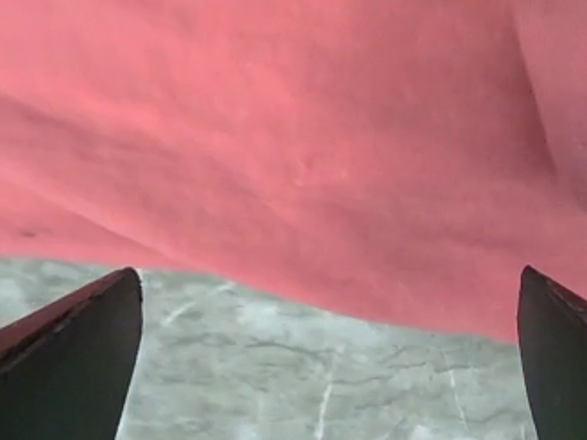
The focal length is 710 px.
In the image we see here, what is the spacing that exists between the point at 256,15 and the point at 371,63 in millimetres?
34

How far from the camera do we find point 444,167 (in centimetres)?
19.4

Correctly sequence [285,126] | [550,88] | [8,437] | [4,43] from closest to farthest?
1. [8,437]
2. [550,88]
3. [285,126]
4. [4,43]

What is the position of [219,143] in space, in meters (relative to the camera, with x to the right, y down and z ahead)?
(-0.022, -0.023, 0.215)

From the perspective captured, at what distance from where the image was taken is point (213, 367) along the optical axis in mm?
254

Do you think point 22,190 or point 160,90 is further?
point 22,190

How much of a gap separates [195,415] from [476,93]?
16.1cm

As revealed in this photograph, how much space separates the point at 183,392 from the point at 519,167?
0.15 m

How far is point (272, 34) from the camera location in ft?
0.64

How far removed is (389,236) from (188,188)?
0.214 feet

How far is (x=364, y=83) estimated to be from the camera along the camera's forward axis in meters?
0.19

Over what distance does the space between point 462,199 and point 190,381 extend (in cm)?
12.5

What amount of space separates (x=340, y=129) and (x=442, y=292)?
5.8 cm

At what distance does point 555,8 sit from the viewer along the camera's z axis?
0.17 meters

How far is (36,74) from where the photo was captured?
0.23 meters

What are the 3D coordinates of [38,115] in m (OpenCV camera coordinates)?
(-0.082, -0.034, 0.232)

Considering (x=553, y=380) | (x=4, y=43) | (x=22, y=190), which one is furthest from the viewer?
(x=22, y=190)

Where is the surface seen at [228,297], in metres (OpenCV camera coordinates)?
(-0.021, 0.026, 0.239)

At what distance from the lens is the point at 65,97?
8.91 inches

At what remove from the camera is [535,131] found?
0.18 m

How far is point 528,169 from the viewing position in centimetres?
18.6

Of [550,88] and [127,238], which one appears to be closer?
[550,88]

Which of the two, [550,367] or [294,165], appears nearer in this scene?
[550,367]
